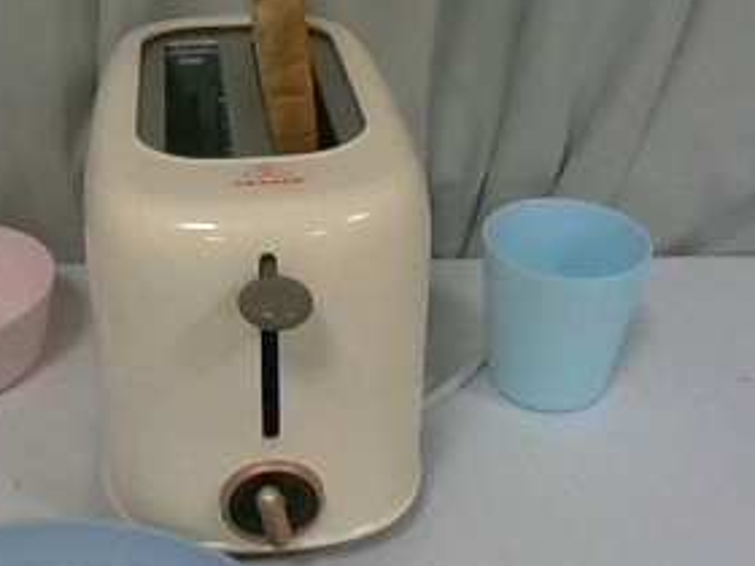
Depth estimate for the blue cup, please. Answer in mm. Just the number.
485

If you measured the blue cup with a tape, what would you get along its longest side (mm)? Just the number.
101

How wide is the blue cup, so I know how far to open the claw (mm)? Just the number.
64

